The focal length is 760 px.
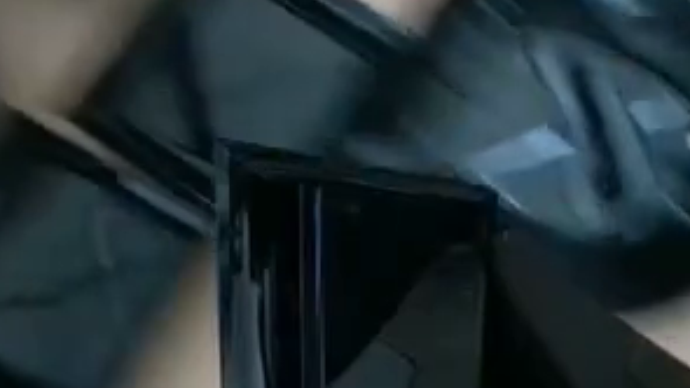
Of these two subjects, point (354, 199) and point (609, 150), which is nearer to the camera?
point (354, 199)

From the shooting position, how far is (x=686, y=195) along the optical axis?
0.517 ft

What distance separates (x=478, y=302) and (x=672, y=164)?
9.6 centimetres

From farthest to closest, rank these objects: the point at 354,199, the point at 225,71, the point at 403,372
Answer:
the point at 225,71 → the point at 354,199 → the point at 403,372

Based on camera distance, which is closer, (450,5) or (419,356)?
(419,356)

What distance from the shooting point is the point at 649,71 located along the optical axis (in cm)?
16.2

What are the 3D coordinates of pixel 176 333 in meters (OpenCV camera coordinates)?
(-0.039, 0.033, 0.185)

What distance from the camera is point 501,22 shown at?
6.69 inches

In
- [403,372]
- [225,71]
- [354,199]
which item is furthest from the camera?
[225,71]

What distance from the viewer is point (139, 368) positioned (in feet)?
0.588

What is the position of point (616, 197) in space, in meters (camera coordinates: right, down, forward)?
(0.059, 0.001, 0.159)

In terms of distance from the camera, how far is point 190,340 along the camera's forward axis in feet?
0.603

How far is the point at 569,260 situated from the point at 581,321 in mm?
86

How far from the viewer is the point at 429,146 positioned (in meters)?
0.170

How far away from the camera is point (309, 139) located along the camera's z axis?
0.579 ft

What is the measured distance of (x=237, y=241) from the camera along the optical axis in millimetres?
127

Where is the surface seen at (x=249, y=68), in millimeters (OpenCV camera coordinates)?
(-23, -30, 182)

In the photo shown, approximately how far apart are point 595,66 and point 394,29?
4.8 cm

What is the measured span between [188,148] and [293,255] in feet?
0.220

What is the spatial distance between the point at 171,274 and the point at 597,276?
96 millimetres

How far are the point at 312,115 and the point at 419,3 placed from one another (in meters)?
0.041

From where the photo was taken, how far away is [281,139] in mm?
178
